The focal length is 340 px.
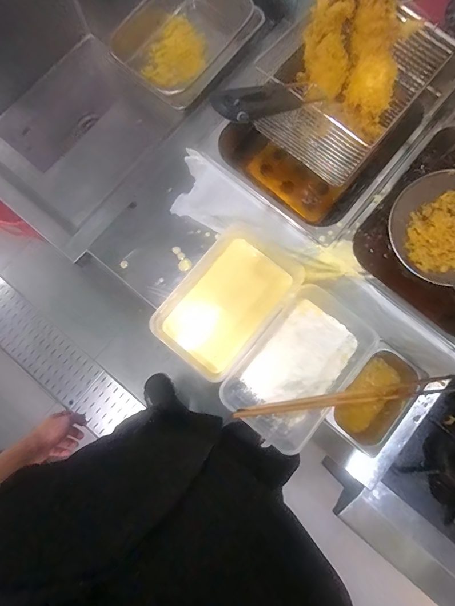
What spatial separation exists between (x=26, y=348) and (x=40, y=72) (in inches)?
42.58

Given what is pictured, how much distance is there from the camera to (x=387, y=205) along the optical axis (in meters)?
0.594

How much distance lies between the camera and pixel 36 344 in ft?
5.041

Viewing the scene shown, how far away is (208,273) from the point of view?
0.647m

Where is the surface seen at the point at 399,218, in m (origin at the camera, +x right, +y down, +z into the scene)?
(0.293, -0.143, 0.582)

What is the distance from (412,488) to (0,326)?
1.685m

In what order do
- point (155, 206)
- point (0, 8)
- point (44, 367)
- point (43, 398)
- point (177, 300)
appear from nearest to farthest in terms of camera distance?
1. point (177, 300)
2. point (155, 206)
3. point (0, 8)
4. point (44, 367)
5. point (43, 398)

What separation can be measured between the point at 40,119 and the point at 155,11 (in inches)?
22.99

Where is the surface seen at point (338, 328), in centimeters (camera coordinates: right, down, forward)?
(20.4, 4.7, 63.3)

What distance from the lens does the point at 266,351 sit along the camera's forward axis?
0.632m

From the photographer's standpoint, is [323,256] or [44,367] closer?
[323,256]

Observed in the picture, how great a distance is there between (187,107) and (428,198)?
526mm

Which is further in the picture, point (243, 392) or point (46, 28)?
point (46, 28)

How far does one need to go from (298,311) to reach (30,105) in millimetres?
1132

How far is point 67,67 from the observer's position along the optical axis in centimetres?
113.3

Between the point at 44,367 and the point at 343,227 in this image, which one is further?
the point at 44,367

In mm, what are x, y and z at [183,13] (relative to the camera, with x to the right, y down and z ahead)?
(-106, -704, 832)

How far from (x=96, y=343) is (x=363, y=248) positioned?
126.0 centimetres

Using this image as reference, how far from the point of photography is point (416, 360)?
1.862 feet

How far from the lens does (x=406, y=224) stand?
0.578 m

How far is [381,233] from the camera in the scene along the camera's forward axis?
0.587 meters

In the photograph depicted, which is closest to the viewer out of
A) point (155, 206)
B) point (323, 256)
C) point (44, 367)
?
point (323, 256)

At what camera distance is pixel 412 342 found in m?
0.557
